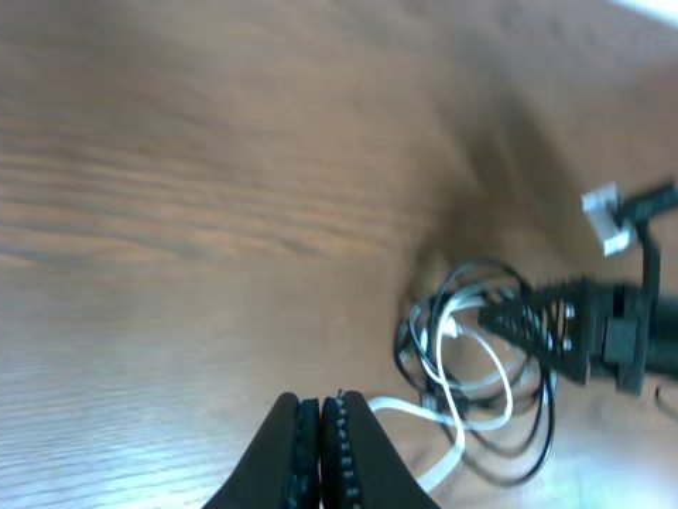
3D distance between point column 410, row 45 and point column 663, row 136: 18.7in
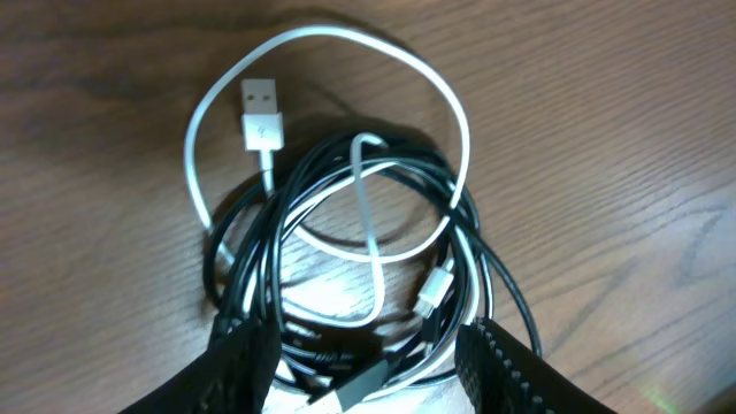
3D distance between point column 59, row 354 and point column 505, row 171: 8.4in
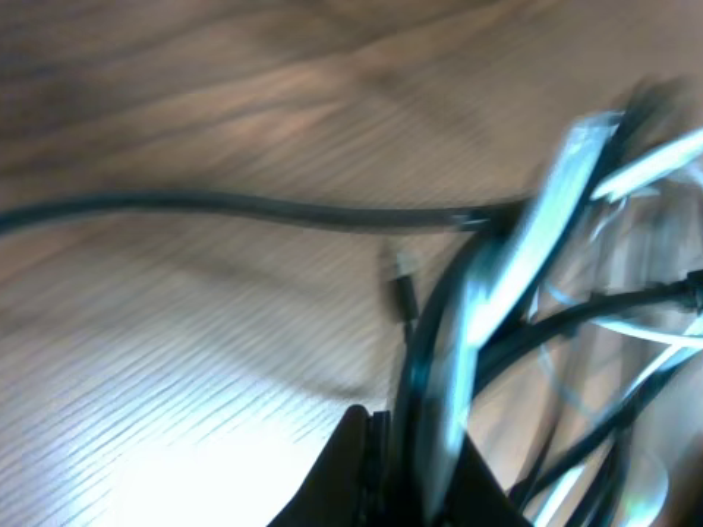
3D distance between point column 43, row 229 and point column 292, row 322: 3.8in
